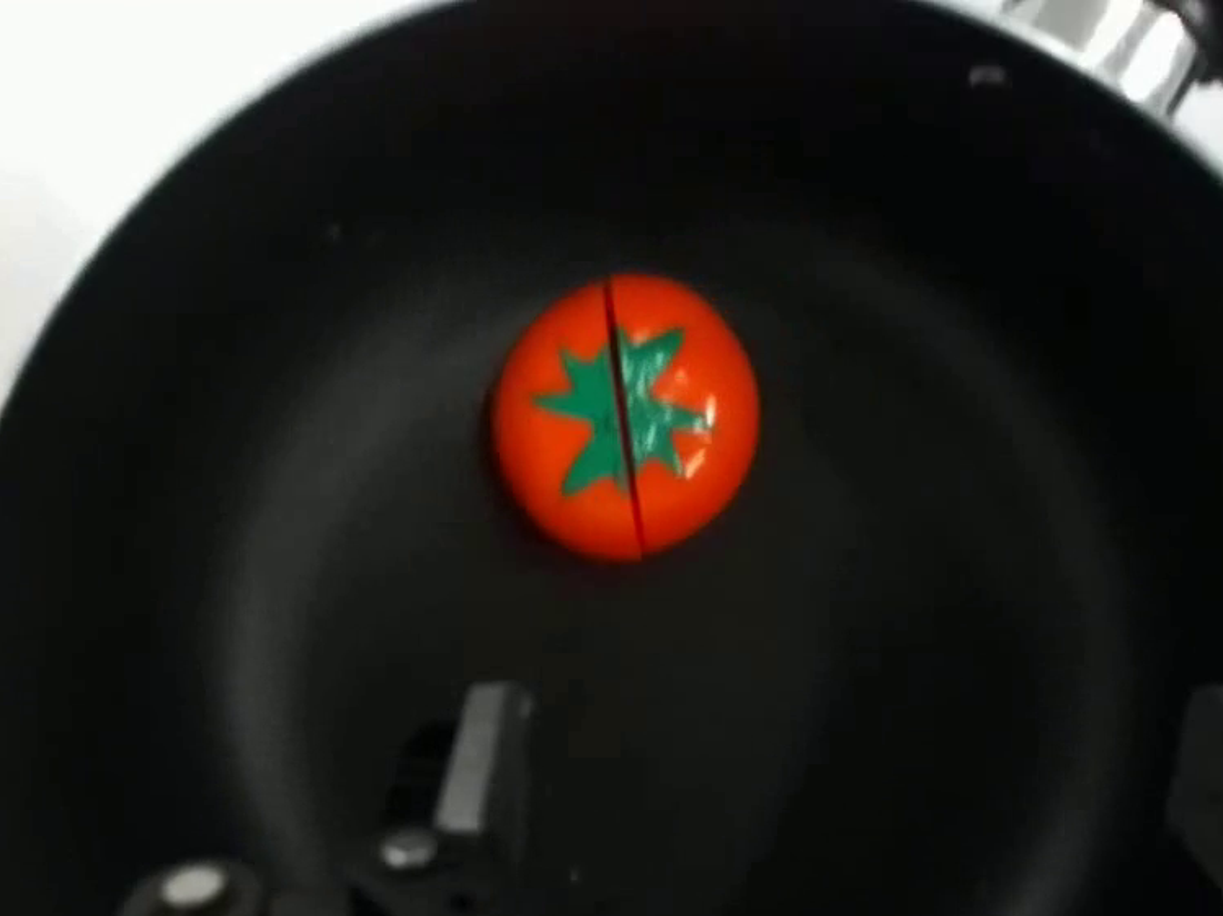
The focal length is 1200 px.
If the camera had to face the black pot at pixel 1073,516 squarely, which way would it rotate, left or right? right
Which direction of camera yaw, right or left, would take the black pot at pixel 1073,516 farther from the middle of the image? left
